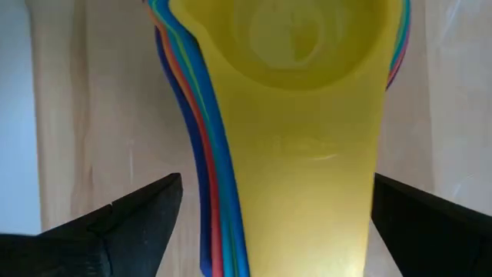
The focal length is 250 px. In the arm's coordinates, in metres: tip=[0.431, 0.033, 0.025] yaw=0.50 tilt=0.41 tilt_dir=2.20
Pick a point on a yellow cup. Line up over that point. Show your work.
Yellow cup: pixel (307, 46)
Going straight down, the gripper lands at: (270, 182)
Gap right in the image ≈ 0.009 m
Gap up in the image ≈ 0.044 m
Image right, in the arm's axes = (cos(yaw), sin(yaw)) = (cos(0.50), sin(0.50)) = (0.878, 0.479)
Image up, in the arm's axes = (-sin(yaw), cos(yaw)) = (-0.479, 0.878)
Move = gap right * image right + gap up * image up = 0.009 * (0.878, 0.479) + 0.044 * (-0.479, 0.878) = (-0.013, 0.043) m
Target = tip + move = (0.431, 0.033) + (-0.013, 0.043) = (0.418, 0.076) m
Distance to move = sqrt((-0.013)^2 + 0.043^2) = 0.045 m
Lined up before the move (within 0.02 m)? 0.045 >= 0.02, so no
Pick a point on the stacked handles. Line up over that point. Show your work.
Stacked handles: pixel (300, 208)
Going straight down, the gripper lands at: (270, 182)
Gap right in the image ≈ 0.008 m
Gap up in the image ≈ -0.003 m
Image right, in the arm's axes = (cos(yaw), sin(yaw)) = (cos(0.50), sin(0.50)) = (0.878, 0.479)
Image up, in the arm's axes = (-sin(yaw), cos(yaw)) = (-0.479, 0.878)
Move = gap right * image right + gap up * image up = 0.008 * (0.878, 0.479) + (-0.003) * (-0.479, 0.878) = (0.008, 0.001) m
Target = tip + move = (0.431, 0.033) + (0.008, 0.001) = (0.439, 0.034) m
Distance to move = sqrt(0.008^2 + 0.001^2) = 0.008 m
Lined up before the move (within 0.02 m)? 0.008 < 0.02, so yes
